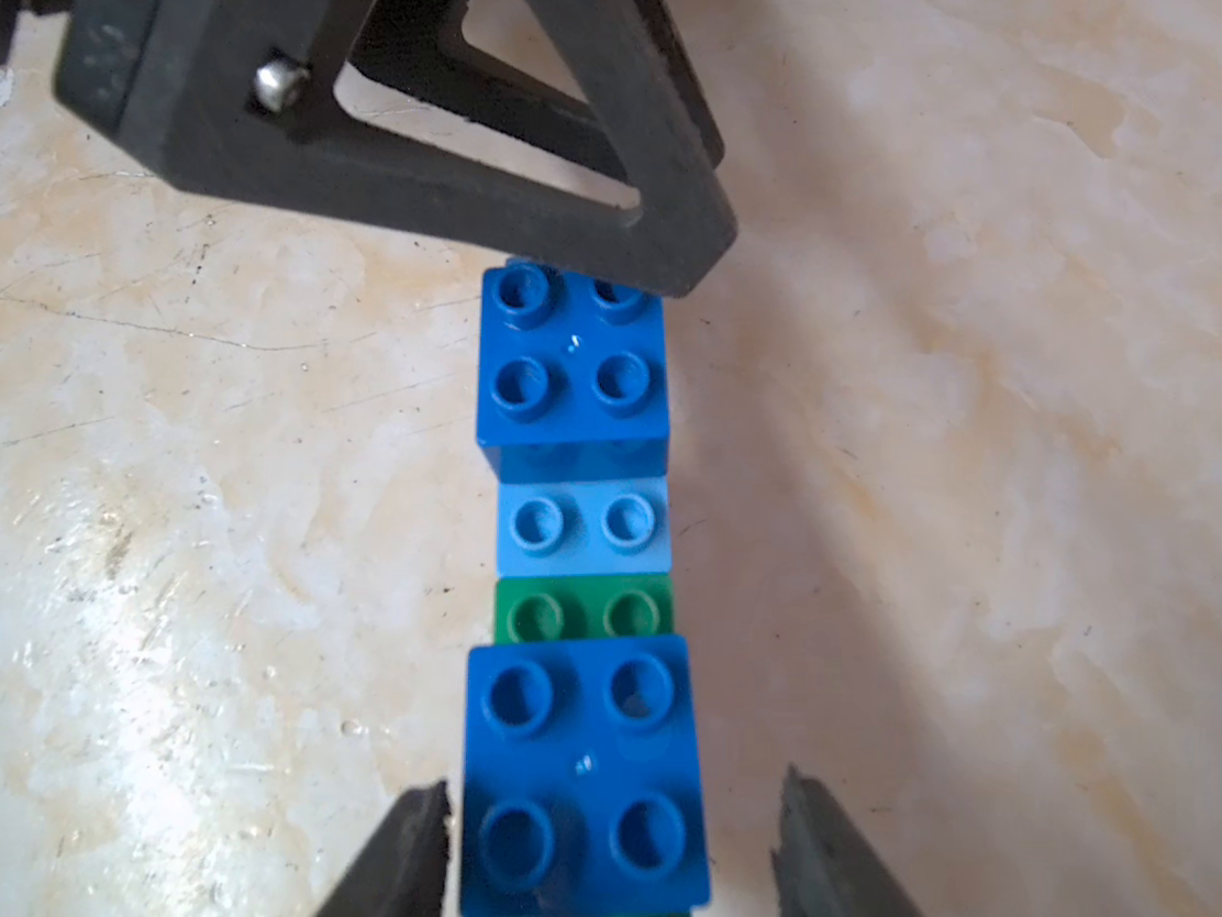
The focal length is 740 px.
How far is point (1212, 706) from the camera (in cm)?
19.7
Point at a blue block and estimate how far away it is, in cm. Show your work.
Location: (585, 804)
Endpoints: (464, 786), (699, 772)
Span in pixels = sqrt((699 - 464)^2 + (786 - 772)^2) = 235 px
Real span ≈ 3.1 cm
Depth = focal length * real span / span in pixels = 740 * 3.1 / 235 = 9.8 cm
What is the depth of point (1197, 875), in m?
0.183
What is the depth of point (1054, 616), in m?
0.205
